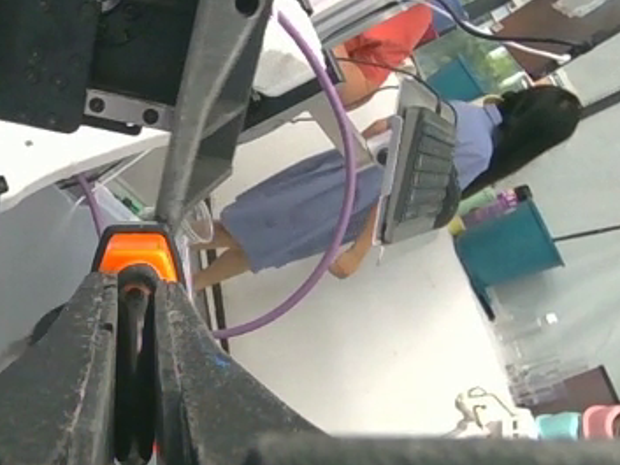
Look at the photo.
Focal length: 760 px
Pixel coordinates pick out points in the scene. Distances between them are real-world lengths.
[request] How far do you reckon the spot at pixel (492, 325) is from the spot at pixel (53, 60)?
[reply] It comes to 2759 millimetres.
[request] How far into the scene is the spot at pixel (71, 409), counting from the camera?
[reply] About 78 millimetres from the camera.
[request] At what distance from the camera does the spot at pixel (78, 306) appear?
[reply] Its depth is about 117 millimetres.
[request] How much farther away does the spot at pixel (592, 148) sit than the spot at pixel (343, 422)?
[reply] 474 millimetres, approximately.
